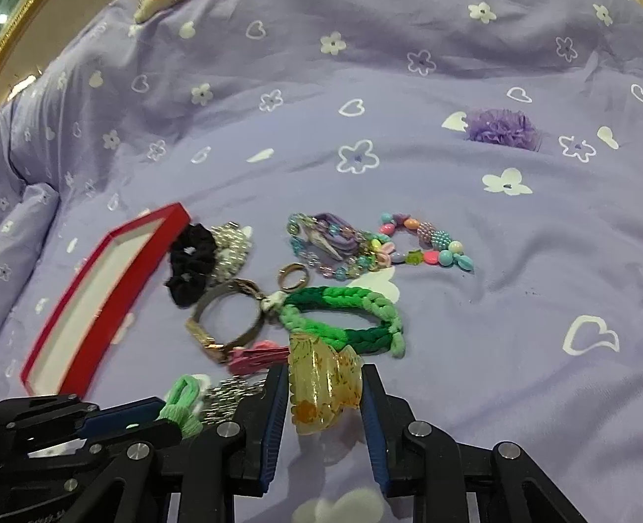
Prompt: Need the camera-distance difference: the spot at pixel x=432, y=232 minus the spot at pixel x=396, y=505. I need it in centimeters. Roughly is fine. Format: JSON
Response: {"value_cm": 12}

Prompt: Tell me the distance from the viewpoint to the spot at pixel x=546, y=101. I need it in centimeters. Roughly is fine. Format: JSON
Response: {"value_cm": 30}

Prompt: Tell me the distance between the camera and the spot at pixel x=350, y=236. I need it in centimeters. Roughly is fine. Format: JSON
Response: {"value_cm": 21}

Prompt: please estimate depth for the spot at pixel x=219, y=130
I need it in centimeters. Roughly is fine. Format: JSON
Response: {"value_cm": 47}

